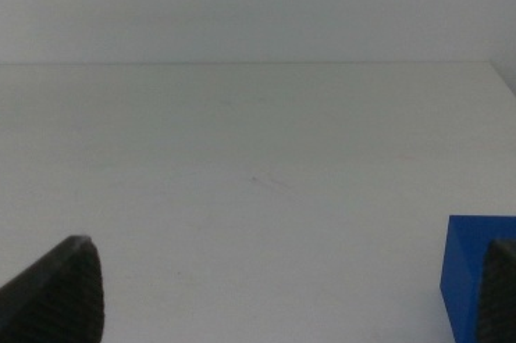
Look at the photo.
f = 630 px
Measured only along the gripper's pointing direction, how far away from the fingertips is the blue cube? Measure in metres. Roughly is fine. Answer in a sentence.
Ignoring sideways offset, the blue cube is ahead of the fingertips along the tool axis by 0.18 metres.
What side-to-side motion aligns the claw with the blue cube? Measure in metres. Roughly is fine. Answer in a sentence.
The TCP must translate sideways to align with the blue cube, by 0.10 metres right.
